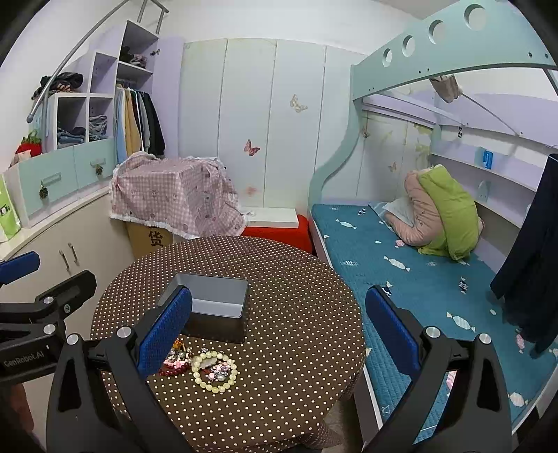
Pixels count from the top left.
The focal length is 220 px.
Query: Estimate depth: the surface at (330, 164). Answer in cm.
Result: 167.5 cm.
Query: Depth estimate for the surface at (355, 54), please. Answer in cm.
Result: 127.3 cm.
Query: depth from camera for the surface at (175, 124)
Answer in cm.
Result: 145.1 cm.
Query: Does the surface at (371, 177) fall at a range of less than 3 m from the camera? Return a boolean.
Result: True
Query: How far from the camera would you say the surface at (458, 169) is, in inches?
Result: 48.0 in.
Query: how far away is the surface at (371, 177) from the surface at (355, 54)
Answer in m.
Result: 1.104 m.
